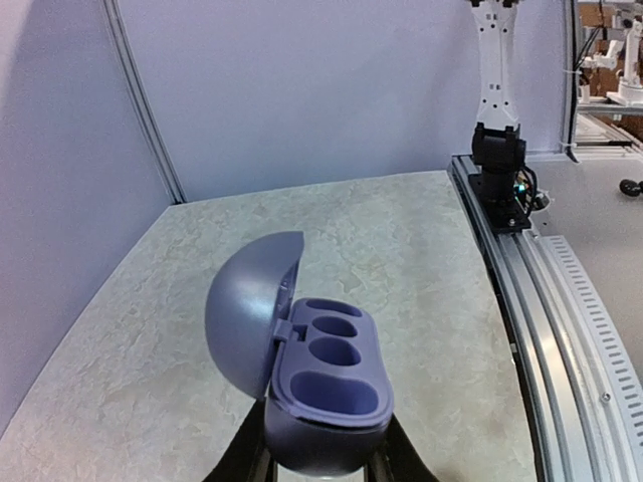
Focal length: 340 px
**I'm wondering how far pixel (611, 252) is from pixel (51, 144). [cm] Roughly is fine.**
99

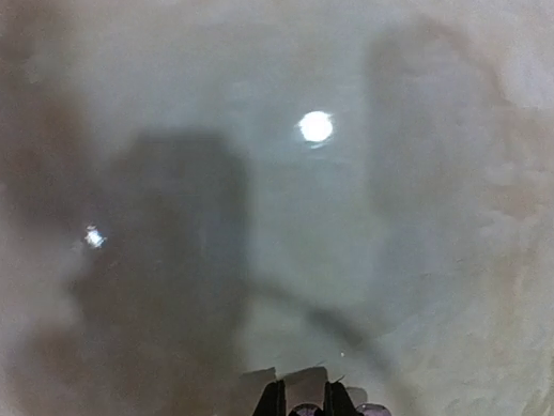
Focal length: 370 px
**I'm wondering how far pixel (222, 194) is from pixel (517, 201). [cm] Roughly is fine.**
9

